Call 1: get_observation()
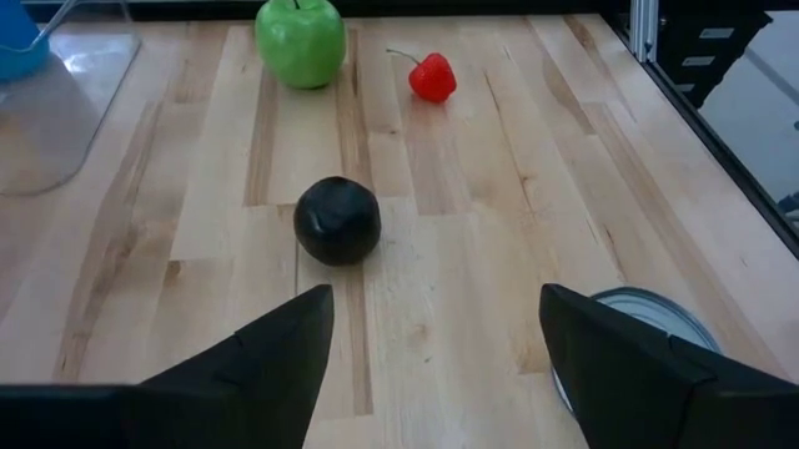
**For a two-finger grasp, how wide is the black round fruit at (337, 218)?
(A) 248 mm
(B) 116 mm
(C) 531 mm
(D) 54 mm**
(D) 54 mm

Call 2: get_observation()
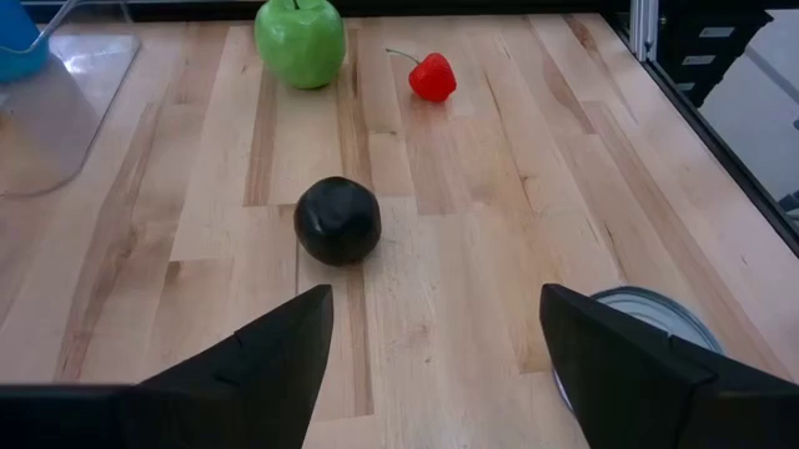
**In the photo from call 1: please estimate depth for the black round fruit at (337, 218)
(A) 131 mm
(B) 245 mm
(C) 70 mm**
(B) 245 mm

